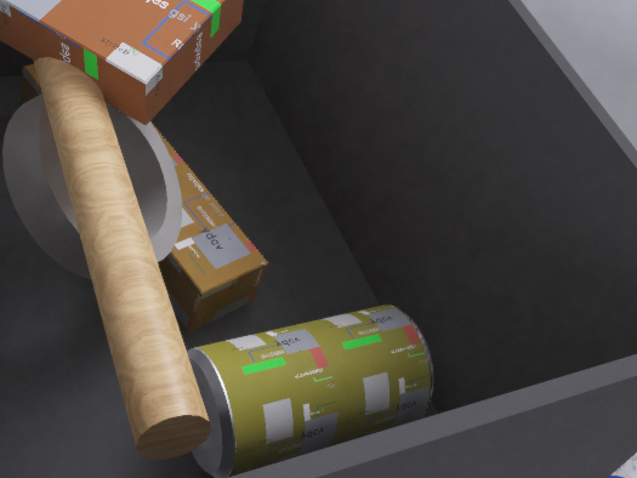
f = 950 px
- Order the surface at [515, 465] and the box located at [118, 20] by distance to the camera: which is closest?
- The surface at [515, 465]
- From where the camera sits, does the surface at [635, 465] lie nearer than the can located at [310, 387]?
- No
- What's farther from the viewpoint: the surface at [220, 193] or the surface at [302, 394]?
- The surface at [220, 193]
- Work out how far the surface at [442, 86] is from the camera's viewpoint.
- 0.503 m
- Give me the range from the camera to the surface at [69, 303].
- 0.531 m
- distance from the surface at [635, 465] to the can located at [310, 387]?
- 0.236 m
- camera to the surface at [374, 326] distance pls
- 0.498 m
- How far do you reckon the surface at [515, 465] is from the box located at [118, 20]?
- 0.246 m
